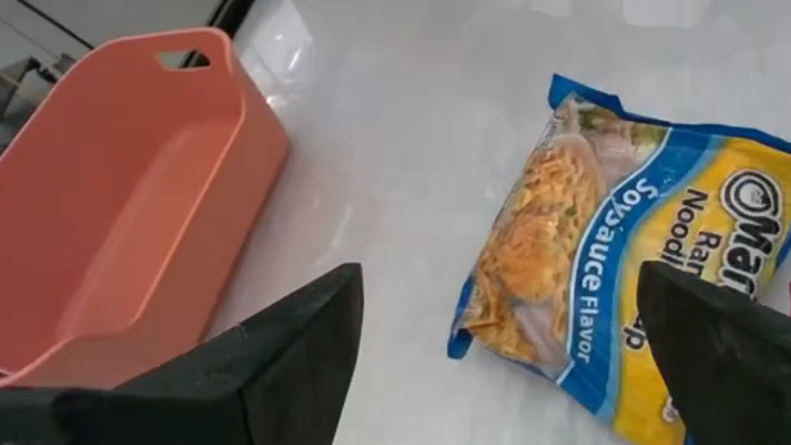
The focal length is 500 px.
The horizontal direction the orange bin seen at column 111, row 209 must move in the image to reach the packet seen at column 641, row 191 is right.
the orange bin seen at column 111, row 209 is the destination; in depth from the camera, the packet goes farther
